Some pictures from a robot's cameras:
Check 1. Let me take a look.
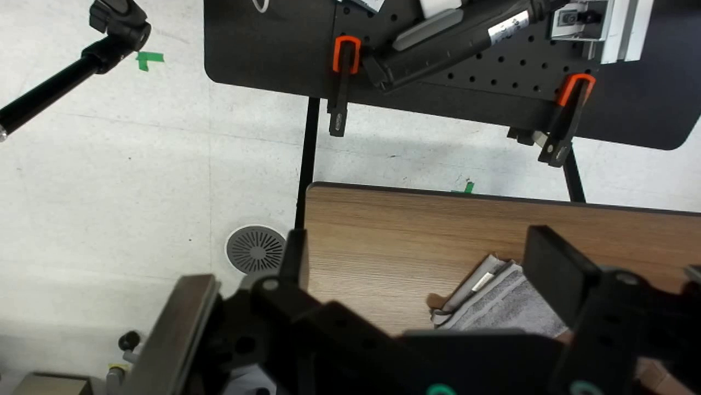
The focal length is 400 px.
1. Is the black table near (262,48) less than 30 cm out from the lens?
No
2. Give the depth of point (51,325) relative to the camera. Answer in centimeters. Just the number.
183
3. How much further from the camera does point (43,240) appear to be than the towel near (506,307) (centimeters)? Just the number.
93
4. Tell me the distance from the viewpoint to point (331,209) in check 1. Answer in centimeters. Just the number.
58
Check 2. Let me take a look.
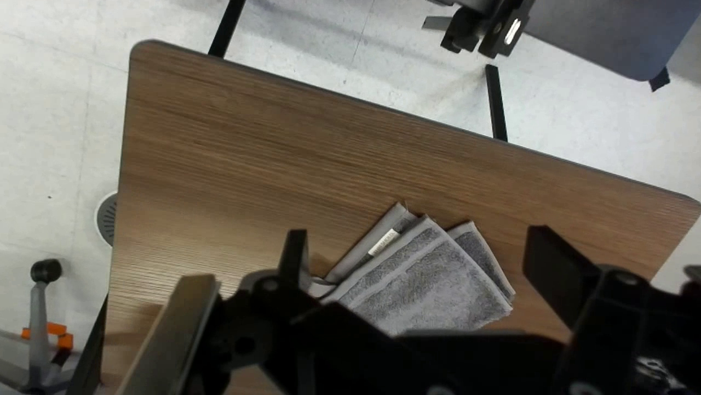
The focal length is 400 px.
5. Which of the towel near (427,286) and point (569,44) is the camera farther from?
towel near (427,286)
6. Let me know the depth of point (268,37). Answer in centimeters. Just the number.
107
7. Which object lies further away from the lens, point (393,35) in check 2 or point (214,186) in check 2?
point (393,35) in check 2
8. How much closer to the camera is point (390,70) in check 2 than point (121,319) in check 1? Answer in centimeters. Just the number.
68
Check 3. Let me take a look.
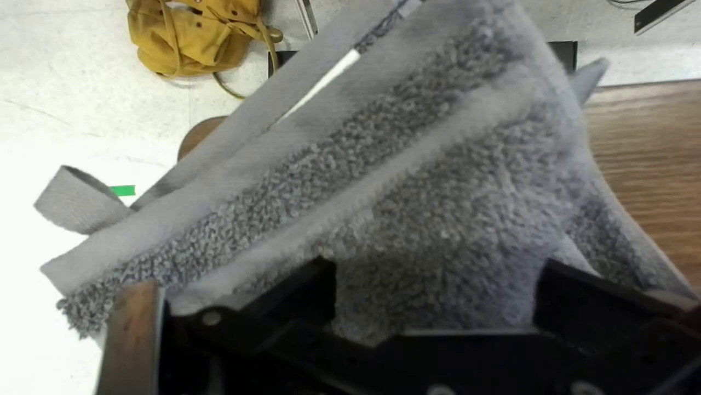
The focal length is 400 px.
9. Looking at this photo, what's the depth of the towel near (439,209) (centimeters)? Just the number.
11
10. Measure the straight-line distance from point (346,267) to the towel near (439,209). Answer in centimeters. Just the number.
3
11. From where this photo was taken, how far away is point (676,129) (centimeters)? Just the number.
16
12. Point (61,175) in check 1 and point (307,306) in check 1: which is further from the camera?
point (61,175) in check 1
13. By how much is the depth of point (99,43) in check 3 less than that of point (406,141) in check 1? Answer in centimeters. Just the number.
42
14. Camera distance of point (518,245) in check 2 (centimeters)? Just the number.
49
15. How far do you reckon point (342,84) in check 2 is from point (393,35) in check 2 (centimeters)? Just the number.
19
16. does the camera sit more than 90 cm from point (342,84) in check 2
Yes
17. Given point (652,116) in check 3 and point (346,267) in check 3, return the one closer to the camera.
point (346,267) in check 3
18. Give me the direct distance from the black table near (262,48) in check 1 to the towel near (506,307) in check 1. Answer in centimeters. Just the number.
54
